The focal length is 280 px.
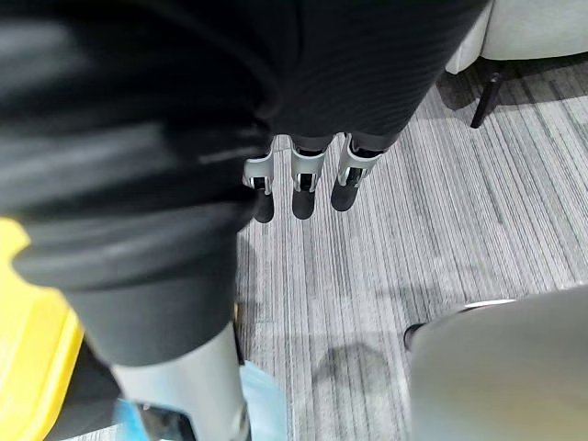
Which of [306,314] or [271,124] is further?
[306,314]

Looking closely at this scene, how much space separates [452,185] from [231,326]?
0.623 m

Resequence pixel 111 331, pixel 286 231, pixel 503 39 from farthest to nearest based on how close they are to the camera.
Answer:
1. pixel 286 231
2. pixel 503 39
3. pixel 111 331

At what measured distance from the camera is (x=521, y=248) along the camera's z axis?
491 mm

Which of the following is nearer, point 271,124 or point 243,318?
point 271,124

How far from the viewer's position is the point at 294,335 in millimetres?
563

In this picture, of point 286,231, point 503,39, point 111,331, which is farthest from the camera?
point 286,231

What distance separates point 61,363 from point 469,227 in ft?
2.095

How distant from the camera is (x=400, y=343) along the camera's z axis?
1.633 feet

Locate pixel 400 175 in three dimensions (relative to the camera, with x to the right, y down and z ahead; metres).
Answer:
(0.253, -0.128, 0.612)

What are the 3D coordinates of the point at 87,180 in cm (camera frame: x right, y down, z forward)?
(-3.0, -0.8, 4.2)

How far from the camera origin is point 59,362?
0.258m

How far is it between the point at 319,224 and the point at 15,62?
1.993 ft

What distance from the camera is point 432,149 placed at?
1.999 feet

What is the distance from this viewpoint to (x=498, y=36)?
1.443 feet

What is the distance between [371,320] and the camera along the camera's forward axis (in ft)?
1.728

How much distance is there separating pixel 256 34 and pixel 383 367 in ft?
1.819

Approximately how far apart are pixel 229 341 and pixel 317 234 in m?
0.564

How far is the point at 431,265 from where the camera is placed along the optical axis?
0.528 metres

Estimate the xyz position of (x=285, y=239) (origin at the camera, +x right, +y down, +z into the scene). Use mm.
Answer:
(-1, 16, 647)

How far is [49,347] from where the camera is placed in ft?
0.836

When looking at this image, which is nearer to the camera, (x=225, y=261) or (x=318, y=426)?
(x=225, y=261)

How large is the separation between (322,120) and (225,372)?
0.226ft
